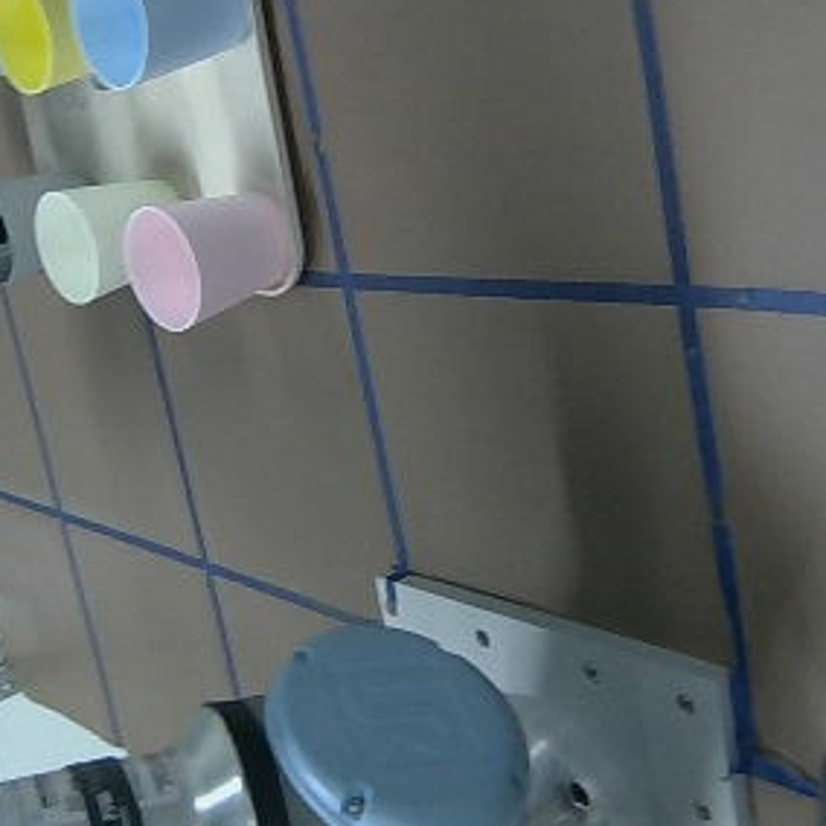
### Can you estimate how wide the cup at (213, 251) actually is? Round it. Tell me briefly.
About 7 centimeters, judging by the image.

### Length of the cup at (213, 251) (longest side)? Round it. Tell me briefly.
I'd put the cup at (213, 251) at 10 centimeters.

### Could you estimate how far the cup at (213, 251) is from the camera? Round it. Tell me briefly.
Roughly 78 centimeters from the viewpoint.

